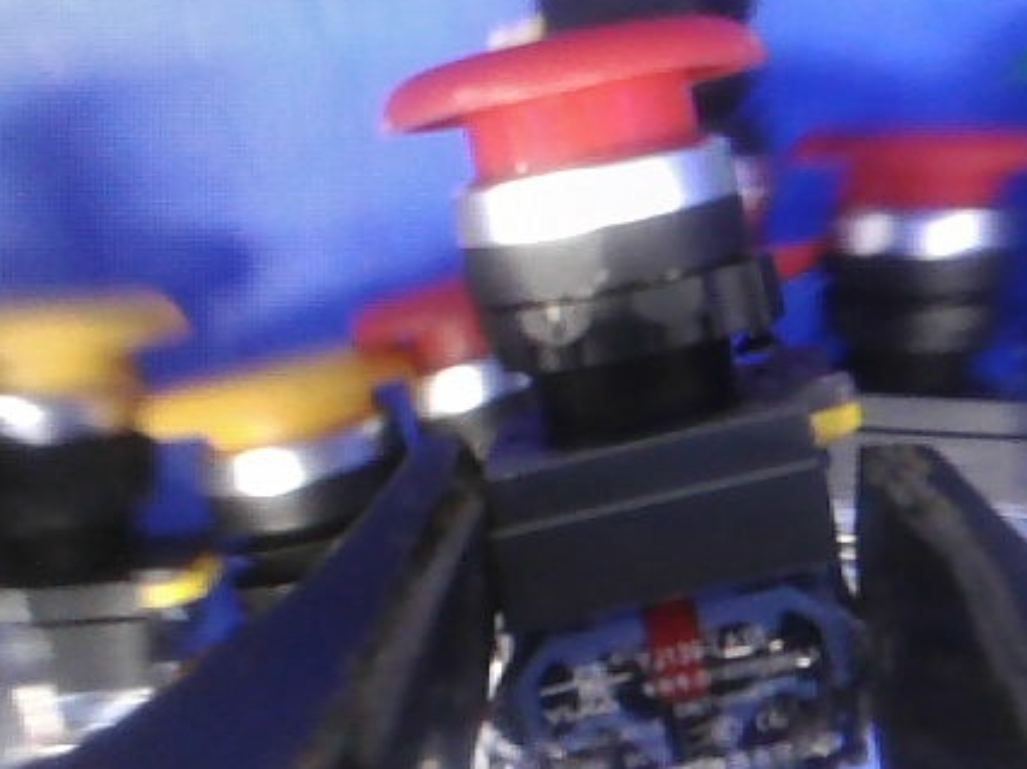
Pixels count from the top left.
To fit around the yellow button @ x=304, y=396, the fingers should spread 0.4 inches.
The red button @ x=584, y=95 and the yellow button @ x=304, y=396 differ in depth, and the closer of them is the red button.
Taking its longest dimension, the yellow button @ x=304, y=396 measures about 1.3 inches.
